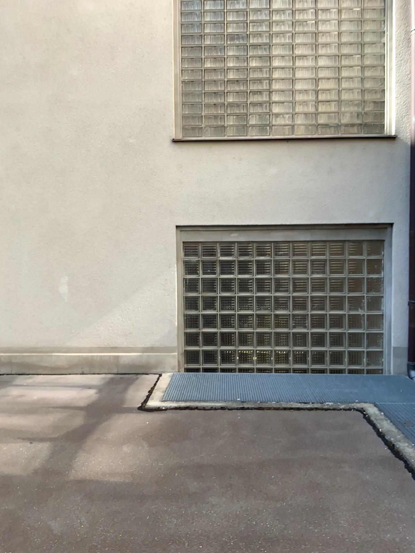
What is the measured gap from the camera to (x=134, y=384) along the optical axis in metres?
4.80

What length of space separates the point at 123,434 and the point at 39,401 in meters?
1.17

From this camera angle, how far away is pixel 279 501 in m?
2.56

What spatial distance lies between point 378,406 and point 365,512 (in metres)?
1.74

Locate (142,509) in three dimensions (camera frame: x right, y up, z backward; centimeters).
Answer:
(-36, -127, -251)

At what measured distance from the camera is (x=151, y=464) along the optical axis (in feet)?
9.98

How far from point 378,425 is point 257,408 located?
1015 mm

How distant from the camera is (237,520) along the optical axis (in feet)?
7.84

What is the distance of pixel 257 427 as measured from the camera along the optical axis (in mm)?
3656

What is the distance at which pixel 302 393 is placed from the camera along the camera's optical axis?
176 inches

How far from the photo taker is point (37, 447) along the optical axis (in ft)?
10.9

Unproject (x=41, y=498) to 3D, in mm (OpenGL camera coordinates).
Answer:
(-947, -1269, -2627)

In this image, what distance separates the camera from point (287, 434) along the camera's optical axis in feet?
11.5

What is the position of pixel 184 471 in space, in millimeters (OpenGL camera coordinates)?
(-156, -1244, -2945)

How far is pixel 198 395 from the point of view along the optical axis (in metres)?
4.45
